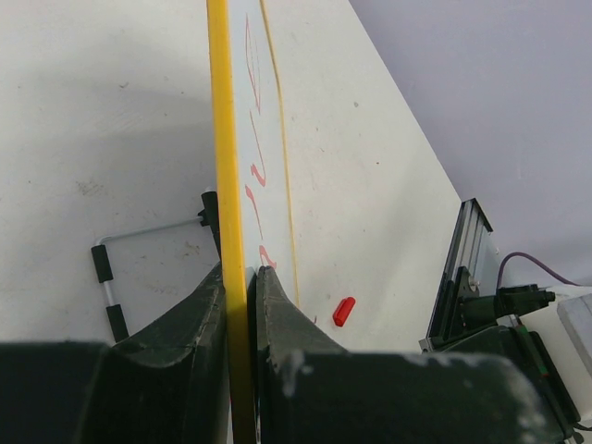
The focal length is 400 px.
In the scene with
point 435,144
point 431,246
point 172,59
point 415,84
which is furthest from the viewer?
point 435,144

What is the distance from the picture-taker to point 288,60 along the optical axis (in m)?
0.529

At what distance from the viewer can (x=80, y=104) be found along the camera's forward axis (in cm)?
29.9

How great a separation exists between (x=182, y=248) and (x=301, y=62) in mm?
338

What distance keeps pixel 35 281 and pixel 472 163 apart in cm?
81.9

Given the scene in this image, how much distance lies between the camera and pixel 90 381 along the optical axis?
3.1cm

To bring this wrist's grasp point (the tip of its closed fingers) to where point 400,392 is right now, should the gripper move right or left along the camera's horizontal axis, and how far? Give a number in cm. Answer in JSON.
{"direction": "right", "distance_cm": 2.7}

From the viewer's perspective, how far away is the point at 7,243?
23.9 centimetres

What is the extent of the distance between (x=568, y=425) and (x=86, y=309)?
29.8 centimetres

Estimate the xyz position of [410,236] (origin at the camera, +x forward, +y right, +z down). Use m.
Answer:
(0.655, 0.180, 0.023)

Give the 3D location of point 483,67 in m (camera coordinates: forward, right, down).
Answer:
(0.743, 0.331, -0.276)

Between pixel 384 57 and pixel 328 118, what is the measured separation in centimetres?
31.6

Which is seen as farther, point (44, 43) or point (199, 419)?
point (44, 43)

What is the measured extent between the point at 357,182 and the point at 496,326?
1.142 ft

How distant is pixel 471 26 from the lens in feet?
2.340

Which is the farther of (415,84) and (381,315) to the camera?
(415,84)

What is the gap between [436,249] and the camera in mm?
713

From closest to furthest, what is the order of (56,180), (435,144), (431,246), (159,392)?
1. (159,392)
2. (56,180)
3. (431,246)
4. (435,144)

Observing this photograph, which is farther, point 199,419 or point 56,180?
point 56,180

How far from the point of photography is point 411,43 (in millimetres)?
765

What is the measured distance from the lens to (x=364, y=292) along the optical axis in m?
0.520

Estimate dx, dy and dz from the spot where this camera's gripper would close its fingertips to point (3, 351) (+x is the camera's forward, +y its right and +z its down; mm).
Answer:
(-117, -6, -8)

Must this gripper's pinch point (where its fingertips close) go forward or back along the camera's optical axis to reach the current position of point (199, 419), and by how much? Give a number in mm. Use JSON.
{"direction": "back", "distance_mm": 85}

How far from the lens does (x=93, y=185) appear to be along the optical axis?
291 millimetres

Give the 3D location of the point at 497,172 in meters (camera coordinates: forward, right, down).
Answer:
(0.844, 0.403, -0.100)

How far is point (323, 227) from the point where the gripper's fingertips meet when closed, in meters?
0.346

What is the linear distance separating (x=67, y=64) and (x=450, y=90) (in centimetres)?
68.8
